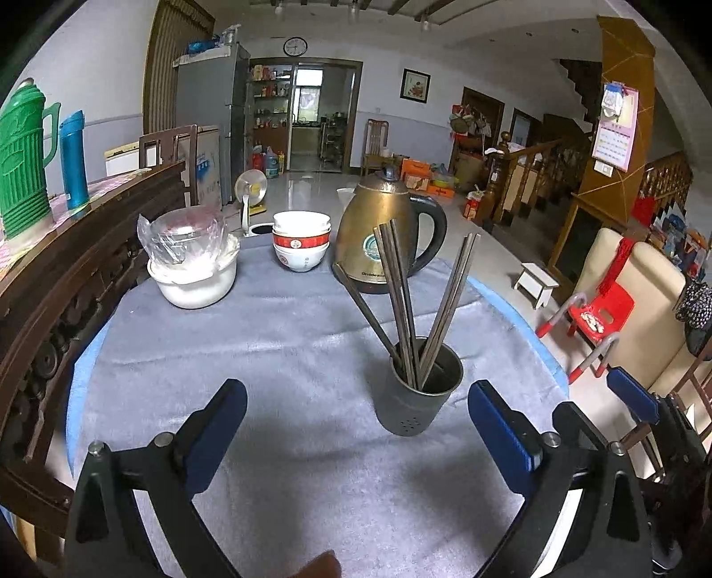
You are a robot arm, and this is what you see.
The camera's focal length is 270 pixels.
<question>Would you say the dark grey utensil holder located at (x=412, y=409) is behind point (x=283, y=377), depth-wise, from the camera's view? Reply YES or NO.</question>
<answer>NO</answer>
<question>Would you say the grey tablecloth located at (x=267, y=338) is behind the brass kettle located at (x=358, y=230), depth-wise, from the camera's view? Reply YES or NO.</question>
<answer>NO</answer>
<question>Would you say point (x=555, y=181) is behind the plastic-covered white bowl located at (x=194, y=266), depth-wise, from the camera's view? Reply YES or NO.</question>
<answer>YES</answer>
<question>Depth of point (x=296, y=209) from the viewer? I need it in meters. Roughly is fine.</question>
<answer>2.69 m</answer>
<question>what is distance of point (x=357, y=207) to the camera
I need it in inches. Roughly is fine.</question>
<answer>18 in</answer>
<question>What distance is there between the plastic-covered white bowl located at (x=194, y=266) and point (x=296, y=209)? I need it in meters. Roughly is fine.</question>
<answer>2.52 m</answer>
